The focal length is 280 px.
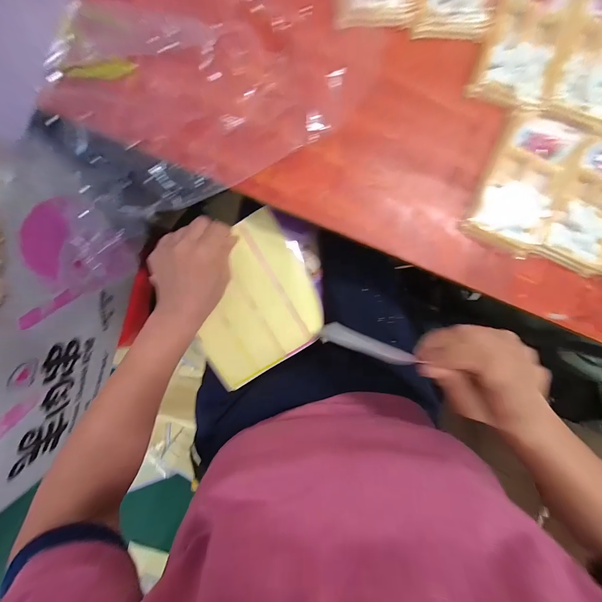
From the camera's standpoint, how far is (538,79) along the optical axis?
0.285 m

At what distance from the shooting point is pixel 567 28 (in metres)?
0.280

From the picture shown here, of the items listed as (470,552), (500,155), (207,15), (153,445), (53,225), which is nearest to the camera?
(470,552)

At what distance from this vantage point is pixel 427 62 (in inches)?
11.81

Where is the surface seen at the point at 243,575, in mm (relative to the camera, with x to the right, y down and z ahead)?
(-32, 153, 154)

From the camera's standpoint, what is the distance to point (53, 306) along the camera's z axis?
377 millimetres

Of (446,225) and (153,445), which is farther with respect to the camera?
(153,445)

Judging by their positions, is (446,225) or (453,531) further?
(446,225)

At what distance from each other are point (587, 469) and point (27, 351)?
625 millimetres

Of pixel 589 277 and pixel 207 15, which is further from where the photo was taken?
pixel 589 277

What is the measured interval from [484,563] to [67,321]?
1.765 ft

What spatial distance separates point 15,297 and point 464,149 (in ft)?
1.735

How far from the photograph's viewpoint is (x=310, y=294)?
0.352 metres

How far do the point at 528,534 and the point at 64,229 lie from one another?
0.558m

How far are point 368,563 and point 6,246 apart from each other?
43.4 centimetres

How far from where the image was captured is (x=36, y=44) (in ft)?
1.099

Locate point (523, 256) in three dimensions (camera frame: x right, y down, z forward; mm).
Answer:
(243, -48, 300)

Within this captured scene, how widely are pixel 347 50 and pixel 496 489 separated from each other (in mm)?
424

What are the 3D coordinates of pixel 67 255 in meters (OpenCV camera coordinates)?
(-0.319, -0.063, 0.377)

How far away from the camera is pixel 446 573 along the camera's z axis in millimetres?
162

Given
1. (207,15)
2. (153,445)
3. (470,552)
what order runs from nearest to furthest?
(470,552) < (207,15) < (153,445)

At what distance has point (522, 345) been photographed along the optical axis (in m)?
0.212

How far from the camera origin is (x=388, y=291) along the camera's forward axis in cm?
38.3
